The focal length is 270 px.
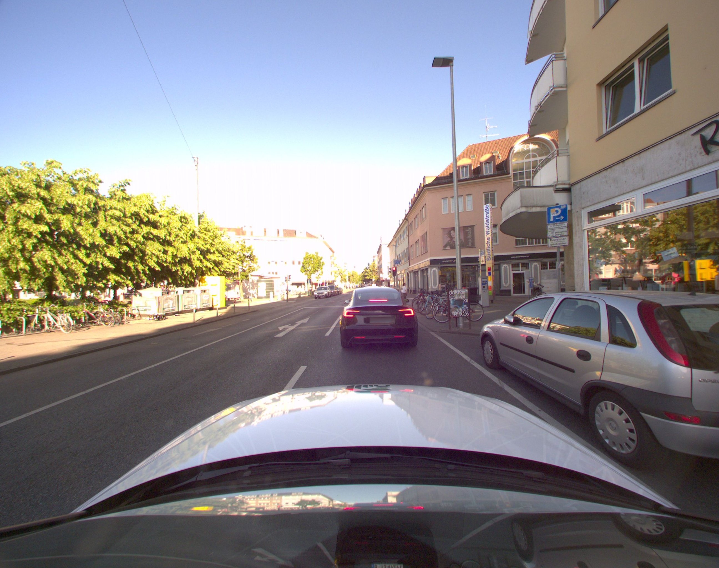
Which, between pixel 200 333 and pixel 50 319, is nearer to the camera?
pixel 200 333

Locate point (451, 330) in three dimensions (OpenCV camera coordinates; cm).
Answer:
(268, 146, 833)

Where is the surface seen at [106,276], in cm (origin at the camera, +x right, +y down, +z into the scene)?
(-1221, -29, 1276)

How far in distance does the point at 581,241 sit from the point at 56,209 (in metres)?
21.6

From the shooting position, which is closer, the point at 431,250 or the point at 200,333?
the point at 200,333

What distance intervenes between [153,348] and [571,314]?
9598 millimetres

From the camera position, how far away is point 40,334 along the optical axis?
33.1 feet

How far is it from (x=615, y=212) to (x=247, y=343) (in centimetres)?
1150

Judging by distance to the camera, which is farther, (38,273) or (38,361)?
(38,273)

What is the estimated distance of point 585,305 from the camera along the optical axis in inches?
114

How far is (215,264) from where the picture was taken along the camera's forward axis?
20.9 metres

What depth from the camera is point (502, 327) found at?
4.29 m

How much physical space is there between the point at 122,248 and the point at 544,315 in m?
16.9

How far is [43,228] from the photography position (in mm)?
9649

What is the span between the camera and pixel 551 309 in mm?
3262

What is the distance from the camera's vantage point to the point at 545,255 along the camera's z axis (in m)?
23.7

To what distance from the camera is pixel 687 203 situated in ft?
18.2

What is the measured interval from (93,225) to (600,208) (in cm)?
1957

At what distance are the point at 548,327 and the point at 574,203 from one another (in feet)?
24.2

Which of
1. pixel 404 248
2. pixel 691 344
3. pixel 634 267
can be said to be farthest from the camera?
pixel 404 248

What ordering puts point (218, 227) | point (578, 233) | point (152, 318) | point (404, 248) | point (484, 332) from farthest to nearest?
point (404, 248)
point (218, 227)
point (152, 318)
point (578, 233)
point (484, 332)

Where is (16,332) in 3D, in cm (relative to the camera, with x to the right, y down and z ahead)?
(-1280, 181, 989)

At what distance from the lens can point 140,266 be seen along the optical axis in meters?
13.9
